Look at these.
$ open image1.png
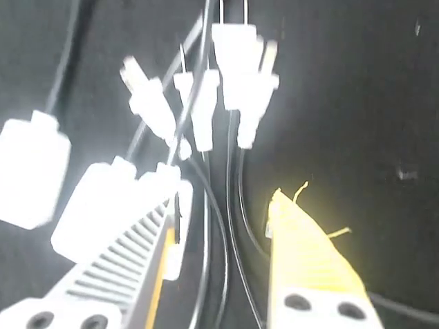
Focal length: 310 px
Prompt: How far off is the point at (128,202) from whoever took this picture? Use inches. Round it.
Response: 6 inches.

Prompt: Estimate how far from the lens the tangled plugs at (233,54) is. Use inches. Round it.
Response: 6 inches.

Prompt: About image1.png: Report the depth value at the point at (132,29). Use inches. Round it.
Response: 7 inches.

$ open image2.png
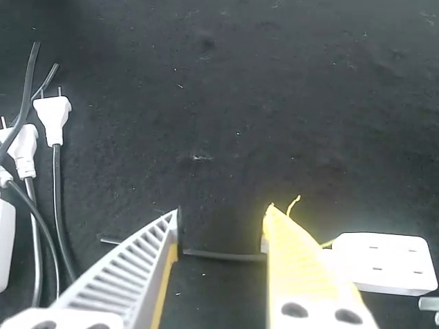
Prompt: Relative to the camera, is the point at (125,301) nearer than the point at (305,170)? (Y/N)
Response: Y.

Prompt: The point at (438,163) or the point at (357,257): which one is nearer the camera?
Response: The point at (357,257).

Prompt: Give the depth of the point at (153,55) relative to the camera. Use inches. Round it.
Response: 11 inches.

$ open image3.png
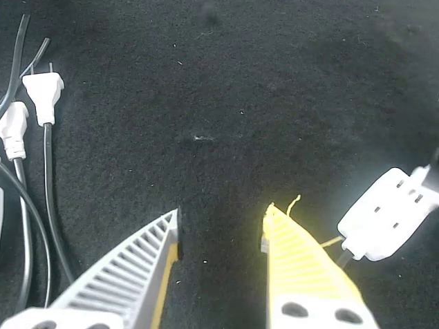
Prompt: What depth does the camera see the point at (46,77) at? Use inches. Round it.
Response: 9 inches.

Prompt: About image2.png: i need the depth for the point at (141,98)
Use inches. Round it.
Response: 10 inches.

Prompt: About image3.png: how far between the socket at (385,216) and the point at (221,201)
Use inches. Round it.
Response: 4 inches.

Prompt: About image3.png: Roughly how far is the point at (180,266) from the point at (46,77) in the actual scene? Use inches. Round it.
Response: 6 inches.

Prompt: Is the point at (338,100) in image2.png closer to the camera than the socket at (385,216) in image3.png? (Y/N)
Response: N.

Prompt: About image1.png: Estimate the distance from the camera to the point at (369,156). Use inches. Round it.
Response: 7 inches.

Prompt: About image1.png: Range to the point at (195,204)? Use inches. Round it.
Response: 7 inches.

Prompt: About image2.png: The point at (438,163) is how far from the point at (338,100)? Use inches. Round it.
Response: 4 inches.

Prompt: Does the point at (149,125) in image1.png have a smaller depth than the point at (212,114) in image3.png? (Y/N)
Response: Y.

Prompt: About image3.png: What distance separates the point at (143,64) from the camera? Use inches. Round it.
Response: 10 inches.

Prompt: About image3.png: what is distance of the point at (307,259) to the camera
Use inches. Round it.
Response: 4 inches.

